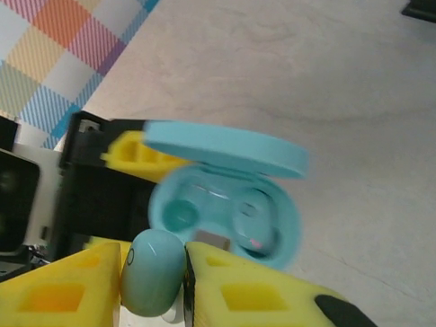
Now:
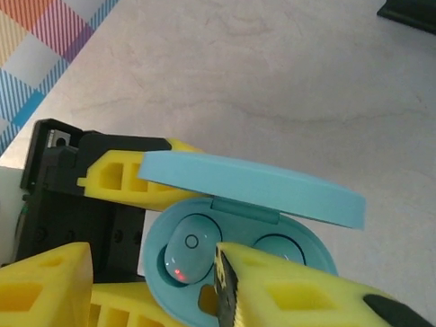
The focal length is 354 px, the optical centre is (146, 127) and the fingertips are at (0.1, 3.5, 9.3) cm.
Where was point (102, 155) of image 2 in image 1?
[119, 135]
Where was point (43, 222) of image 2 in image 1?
[75, 190]
